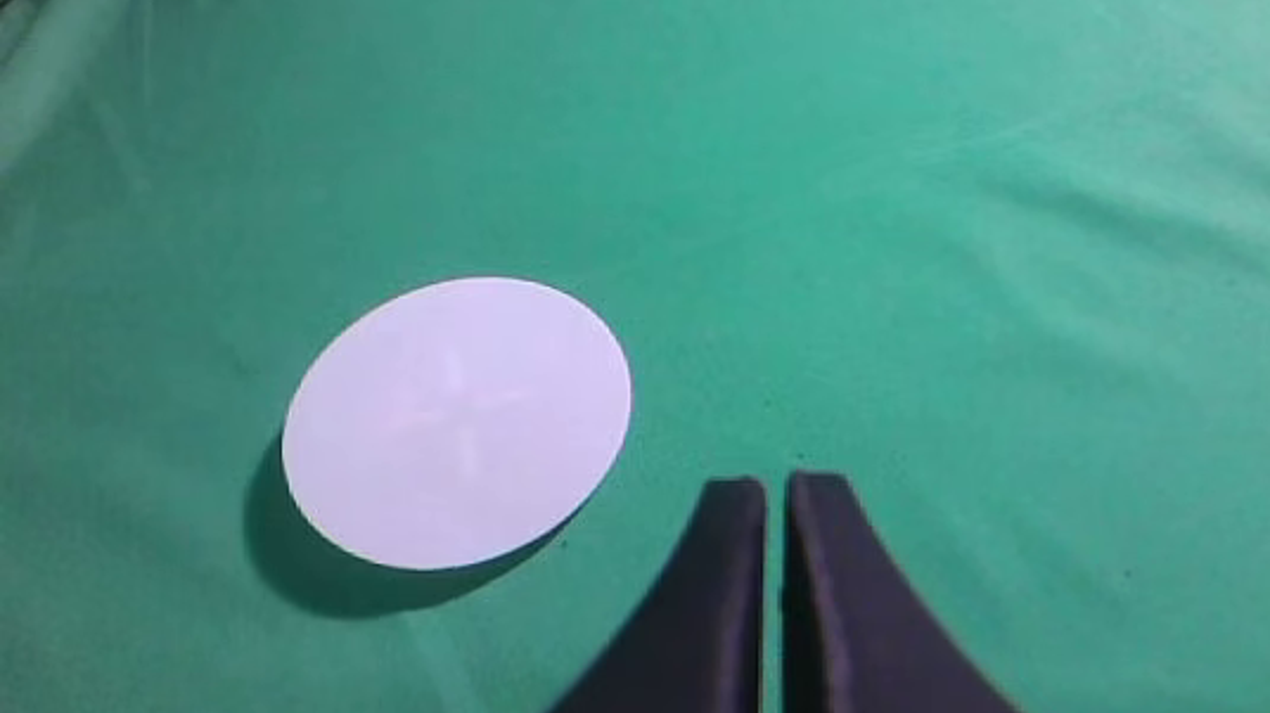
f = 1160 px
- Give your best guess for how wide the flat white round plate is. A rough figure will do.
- 12 centimetres.
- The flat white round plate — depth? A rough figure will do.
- 41 centimetres.
